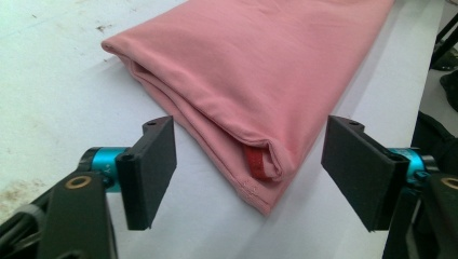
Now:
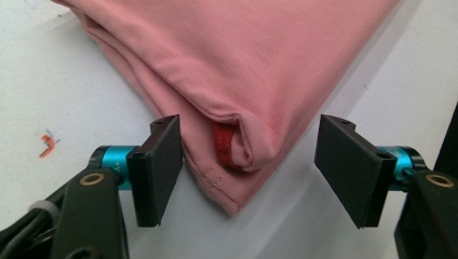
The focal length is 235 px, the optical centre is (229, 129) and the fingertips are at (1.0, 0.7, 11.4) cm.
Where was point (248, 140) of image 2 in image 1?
[276, 158]
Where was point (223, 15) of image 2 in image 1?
[243, 64]
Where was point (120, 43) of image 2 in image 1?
[166, 85]
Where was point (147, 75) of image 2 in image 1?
[190, 110]
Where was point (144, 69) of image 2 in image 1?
[187, 106]
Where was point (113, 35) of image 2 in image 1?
[160, 79]
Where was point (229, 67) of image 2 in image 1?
[252, 104]
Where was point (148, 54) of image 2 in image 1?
[190, 94]
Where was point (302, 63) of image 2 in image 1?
[304, 100]
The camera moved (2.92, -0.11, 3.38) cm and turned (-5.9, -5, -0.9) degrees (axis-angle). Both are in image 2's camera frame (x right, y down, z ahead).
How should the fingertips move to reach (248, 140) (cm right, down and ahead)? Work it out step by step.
Same point in image 1: (276, 158)
Lens distortion: small
With the camera's turn undone = (276, 158) rotated by (5.9, 5, 0.9) degrees = (297, 135)
Parallax in x = 297 - 248 = 49 px
Pixels from centre = 297 - 229 = 68 px
Depth = (focal length * move right - pixels from centre * move ahead) / parallax = (235 * 2.92 - 68 * 3.38) / 49 = (686.2 - 229.84) / 49 = 456.36 / 49 = 9.3 cm
Right of the camera = (x - centre x) * depth / focal length = (248 - 229) * 9.3 / 235 = 0.8 cm
Down from the camera = (y - centre y) * depth / focal length = (140 - 129) * 9.3 / 235 = 0.4 cm
From the fingertips = (right, down, depth) - fingertips = (0.8, 0.4, 9.3) - (1.0, 0.7, 11.4) = (-0.2, -0.3, -2.1) cm
Is that point where the fingertips would close? yes
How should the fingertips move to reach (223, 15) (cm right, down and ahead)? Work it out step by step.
Same point in image 1: (243, 64)
Lens distortion: small
With the camera's turn undone = (243, 64) rotated by (5.9, 5, 0.9) degrees = (266, 37)
Parallax in x = 266 - 223 = 43 px
Pixels from centre = 266 - 229 = 37 px
Depth = (focal length * move right - pixels from centre * move ahead) / parallax = (235 * 2.92 - 37 * 3.38) / 43 = (686.2 - 125.06) / 43 = 561.14 / 43 = 13.0 cm
Right of the camera = (x - centre x) * depth / focal length = (223 - 229) * 13.0 / 235 = -0.3 cm
Down from the camera = (y - centre y) * depth / focal length = (15 - 129) * 13.0 / 235 = -6.3 cm
From the fingertips = (right, down, depth) - fingertips = (-0.3, -6.3, 13.0) - (1.0, 0.7, 11.4) = (-1.3, -7.0, 1.6) cm
Is that point where the fingertips would close? no
